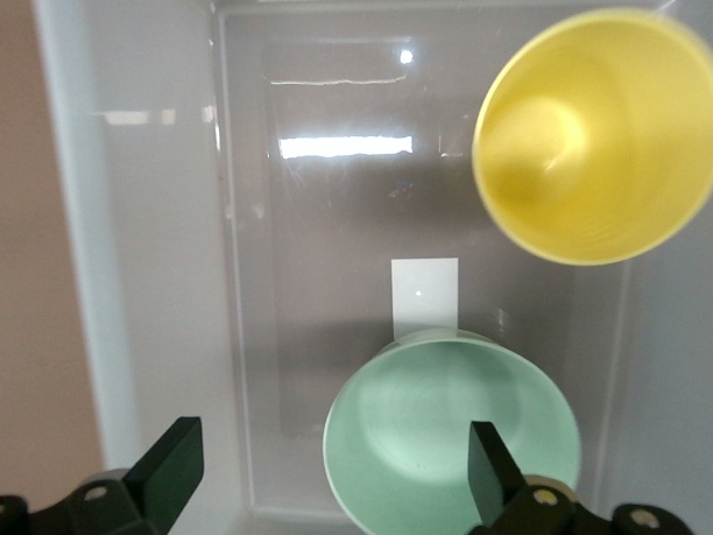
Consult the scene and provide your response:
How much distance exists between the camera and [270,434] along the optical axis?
26.9 centimetres

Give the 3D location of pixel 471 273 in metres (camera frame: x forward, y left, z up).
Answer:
(0.236, -0.060, -0.003)

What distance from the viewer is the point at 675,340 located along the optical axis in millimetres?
230

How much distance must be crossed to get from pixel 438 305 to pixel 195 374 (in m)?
0.131

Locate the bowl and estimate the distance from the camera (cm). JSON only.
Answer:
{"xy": [444, 438], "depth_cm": 25.6}

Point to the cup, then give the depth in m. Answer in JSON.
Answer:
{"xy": [601, 135], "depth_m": 0.199}

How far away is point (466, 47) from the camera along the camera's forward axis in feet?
0.709

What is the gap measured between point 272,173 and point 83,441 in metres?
0.211

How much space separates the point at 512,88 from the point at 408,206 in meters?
0.073

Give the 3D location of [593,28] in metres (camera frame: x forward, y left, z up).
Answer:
(0.145, -0.077, 0.077)

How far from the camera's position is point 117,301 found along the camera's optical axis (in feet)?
0.554

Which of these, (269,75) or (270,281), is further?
(270,281)

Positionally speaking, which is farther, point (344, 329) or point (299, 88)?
point (344, 329)

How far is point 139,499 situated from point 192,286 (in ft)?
0.418

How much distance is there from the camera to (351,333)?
251mm

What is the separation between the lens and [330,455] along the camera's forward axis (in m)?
0.217

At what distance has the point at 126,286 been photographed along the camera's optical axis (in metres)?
0.174

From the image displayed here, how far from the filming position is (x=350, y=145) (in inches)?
9.10
